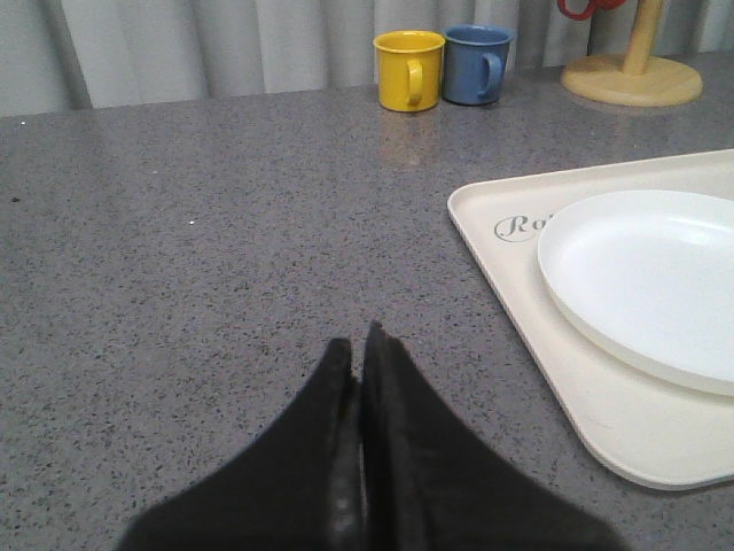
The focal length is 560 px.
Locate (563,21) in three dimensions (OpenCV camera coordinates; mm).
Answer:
(242, -282, 700)

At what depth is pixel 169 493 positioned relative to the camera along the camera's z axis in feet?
0.840

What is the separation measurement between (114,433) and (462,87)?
48.8 cm

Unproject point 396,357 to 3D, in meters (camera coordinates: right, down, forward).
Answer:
(0.006, 0.021, 0.110)

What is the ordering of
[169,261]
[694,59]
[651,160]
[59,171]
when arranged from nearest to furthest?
[169,261] < [651,160] < [59,171] < [694,59]

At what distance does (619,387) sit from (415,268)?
0.483 ft

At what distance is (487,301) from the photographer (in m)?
0.356

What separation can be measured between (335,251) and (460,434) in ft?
1.075

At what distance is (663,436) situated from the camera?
270 millimetres

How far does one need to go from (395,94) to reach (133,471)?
1.514ft

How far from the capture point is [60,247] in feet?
1.387

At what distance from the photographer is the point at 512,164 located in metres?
0.511

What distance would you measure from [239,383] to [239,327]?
4.5 cm

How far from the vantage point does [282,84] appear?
0.686 metres

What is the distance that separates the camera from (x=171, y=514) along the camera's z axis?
59mm

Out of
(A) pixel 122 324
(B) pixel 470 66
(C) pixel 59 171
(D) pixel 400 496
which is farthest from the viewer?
(B) pixel 470 66

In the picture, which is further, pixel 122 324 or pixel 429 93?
pixel 429 93

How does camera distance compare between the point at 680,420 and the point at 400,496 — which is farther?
the point at 680,420

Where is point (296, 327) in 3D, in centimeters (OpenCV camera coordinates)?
(-4.3, 4.7, 34.2)

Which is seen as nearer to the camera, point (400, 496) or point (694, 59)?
point (400, 496)

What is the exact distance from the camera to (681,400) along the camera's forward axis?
287 mm

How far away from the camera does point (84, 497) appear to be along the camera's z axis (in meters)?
0.256

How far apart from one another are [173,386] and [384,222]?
7.89 inches
